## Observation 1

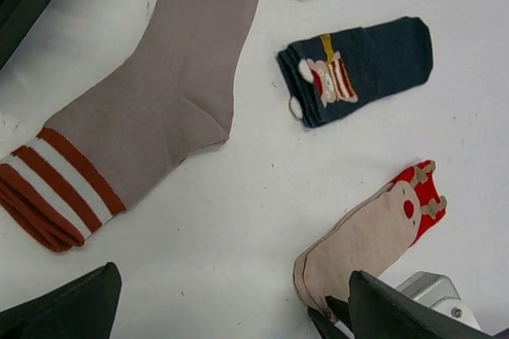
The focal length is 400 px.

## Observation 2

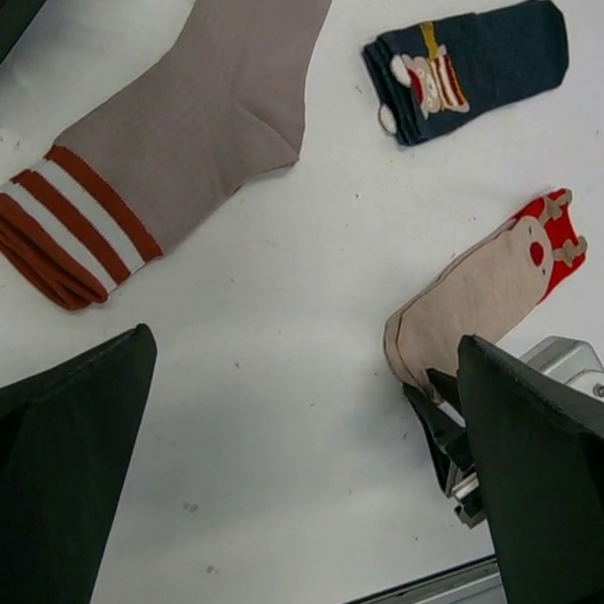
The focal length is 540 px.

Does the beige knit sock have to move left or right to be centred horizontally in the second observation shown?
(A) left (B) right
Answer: A
